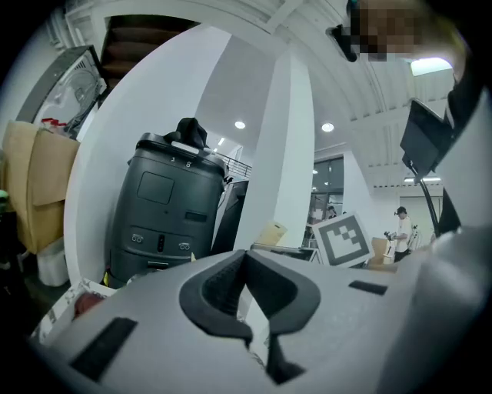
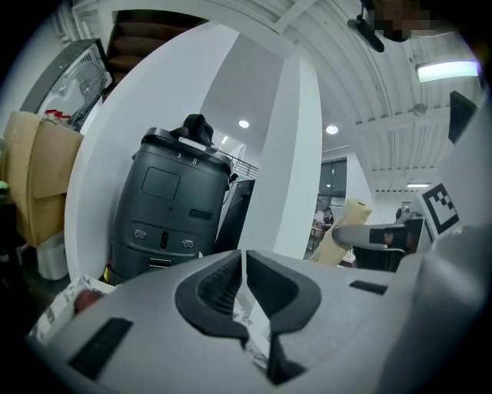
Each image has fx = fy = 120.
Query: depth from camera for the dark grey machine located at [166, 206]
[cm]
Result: approx. 46.2 cm
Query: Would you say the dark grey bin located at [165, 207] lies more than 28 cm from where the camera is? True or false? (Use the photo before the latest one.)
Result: true
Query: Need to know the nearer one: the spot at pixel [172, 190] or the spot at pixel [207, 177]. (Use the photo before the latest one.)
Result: the spot at pixel [172, 190]
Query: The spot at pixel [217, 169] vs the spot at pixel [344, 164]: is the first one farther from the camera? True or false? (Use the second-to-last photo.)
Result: false
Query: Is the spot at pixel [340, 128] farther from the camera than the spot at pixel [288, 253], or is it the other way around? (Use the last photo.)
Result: the spot at pixel [340, 128]
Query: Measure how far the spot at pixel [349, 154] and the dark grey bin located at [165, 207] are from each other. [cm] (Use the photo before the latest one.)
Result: approx. 652.3 cm
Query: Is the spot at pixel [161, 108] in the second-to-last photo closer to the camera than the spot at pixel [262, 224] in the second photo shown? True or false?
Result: false
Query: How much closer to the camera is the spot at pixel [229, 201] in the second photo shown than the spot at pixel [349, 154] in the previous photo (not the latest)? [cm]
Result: 300.3 cm
